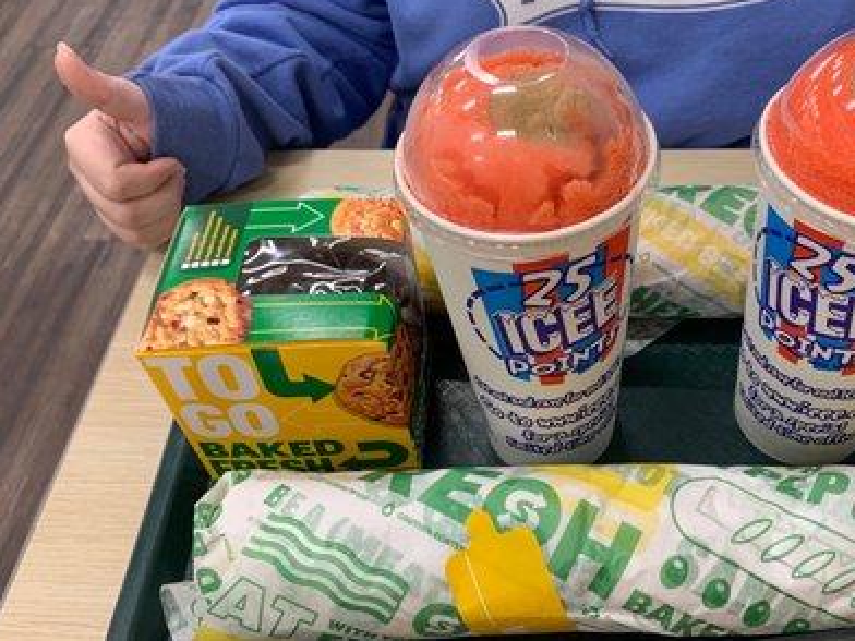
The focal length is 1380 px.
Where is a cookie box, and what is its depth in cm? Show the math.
Pixel: (291, 336)
Edge pixels: (190, 208), (393, 467)
Apparent size = √((393 - 190)² + (467 - 208)²) = 329 px
Physical size ≈ 13.2 cm
Distance = focal length × physical size / apparent size = 1380 × 13.2 / 329 = 55.4 cm
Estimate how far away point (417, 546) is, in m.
0.536
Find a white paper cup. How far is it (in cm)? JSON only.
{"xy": [838, 312], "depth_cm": 51.0}
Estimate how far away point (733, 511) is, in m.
0.542
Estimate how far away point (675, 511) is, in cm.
54.2
